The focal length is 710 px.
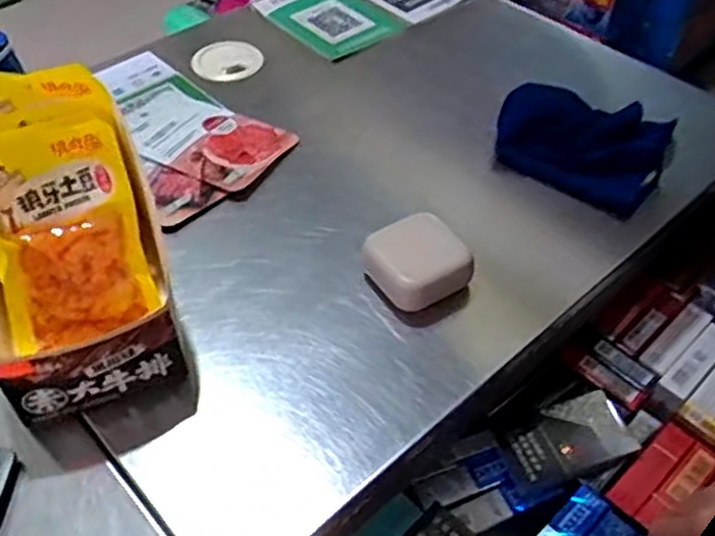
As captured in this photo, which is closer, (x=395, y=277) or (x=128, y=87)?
(x=395, y=277)

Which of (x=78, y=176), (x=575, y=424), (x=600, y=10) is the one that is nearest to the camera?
(x=78, y=176)

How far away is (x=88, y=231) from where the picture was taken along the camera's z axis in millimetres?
428

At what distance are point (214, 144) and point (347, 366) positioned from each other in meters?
0.25

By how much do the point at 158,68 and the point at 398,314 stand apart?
14.68 inches

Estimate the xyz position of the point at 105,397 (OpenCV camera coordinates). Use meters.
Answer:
(-0.151, 0.078, 0.425)

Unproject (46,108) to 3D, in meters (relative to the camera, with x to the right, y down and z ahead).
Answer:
(-0.190, -0.098, 0.432)

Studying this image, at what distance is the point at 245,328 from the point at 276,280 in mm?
47

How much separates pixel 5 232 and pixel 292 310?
7.20 inches

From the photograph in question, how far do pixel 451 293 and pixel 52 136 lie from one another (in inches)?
10.58

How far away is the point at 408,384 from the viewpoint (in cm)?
44.6

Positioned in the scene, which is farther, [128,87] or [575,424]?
[128,87]

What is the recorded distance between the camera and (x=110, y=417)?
442mm

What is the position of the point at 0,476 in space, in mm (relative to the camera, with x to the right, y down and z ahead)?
(-197, 115, 391)

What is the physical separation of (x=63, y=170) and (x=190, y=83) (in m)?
0.28

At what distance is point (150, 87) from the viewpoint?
2.185ft

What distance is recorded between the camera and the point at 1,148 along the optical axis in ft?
1.33

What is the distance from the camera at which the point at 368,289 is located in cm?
49.2

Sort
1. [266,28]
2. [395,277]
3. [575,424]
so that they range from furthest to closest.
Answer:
[266,28] > [575,424] > [395,277]

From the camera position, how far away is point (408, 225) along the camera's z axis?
1.636ft

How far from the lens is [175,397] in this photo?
1.487 ft

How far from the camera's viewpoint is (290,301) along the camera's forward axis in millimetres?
490

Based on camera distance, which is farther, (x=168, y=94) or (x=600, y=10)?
(x=600, y=10)
